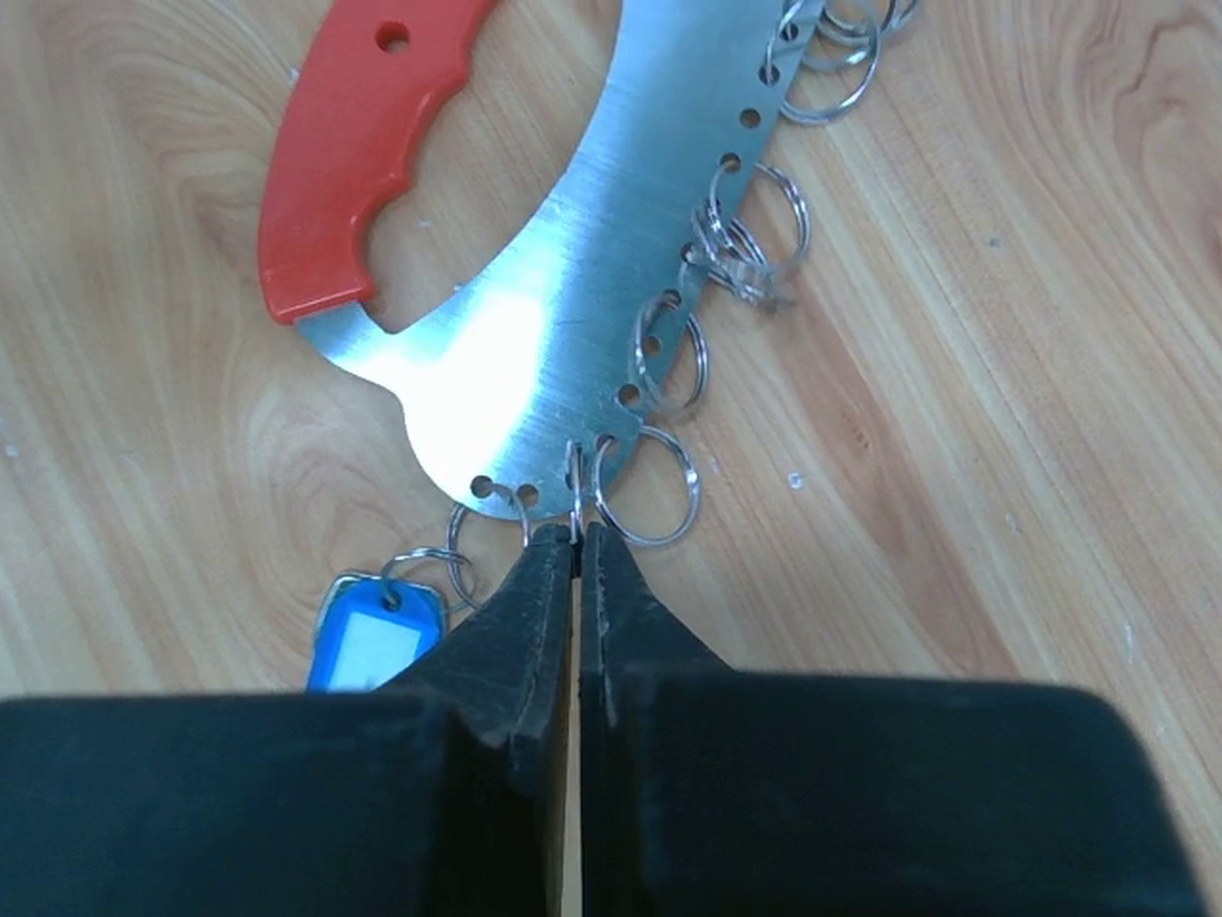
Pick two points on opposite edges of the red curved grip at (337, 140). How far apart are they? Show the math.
Physical size: about 2.6 cm
Opposite edges: (285, 118), (409, 170)
Size in pixels = sqrt((409 - 285)^2 + (170 - 118)^2) = 134 px
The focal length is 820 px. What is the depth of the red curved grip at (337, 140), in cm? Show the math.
Distance from the camera = focal length * physical size / size in pixels = 820 * 2.6 / 134 = 15.9 cm
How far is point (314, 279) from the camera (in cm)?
15.8
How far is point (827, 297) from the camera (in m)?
0.165
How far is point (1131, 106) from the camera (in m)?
0.171
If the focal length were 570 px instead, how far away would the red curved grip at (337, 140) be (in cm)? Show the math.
Distance from the camera = focal length * physical size / size in pixels = 570 * 2.6 / 134 = 11.1 cm
